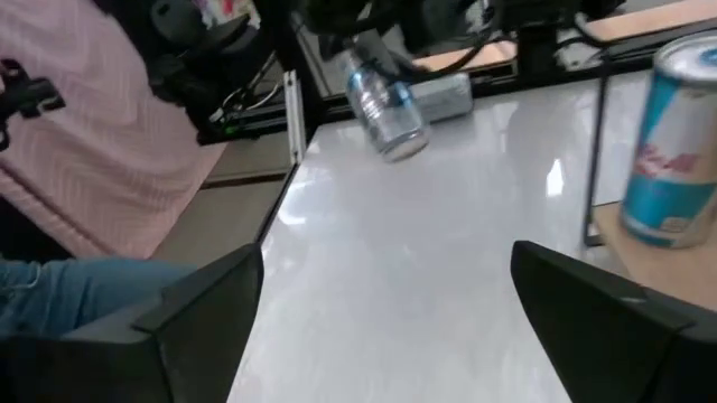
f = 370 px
Using the camera on my hand, how far up or down is the light-brown shelf board at [673, 270] from where I point? (Unit: inches)
Looks like 3.0 inches down.
Looking at this frame, how far are the fingertips from the can at [668, 211]? (Unit: inches)
Close to 9.2 inches.
Which way is the light-brown shelf board at [673, 270] from the fingertips, left or right, and how far? (Unit: inches)
About 8.2 inches to the right.
After a 10 inches push forward along its pointing axis, is the end effector still shy of the light-brown shelf board at [673, 270]? Write 1 for yes and 0 for no.
0
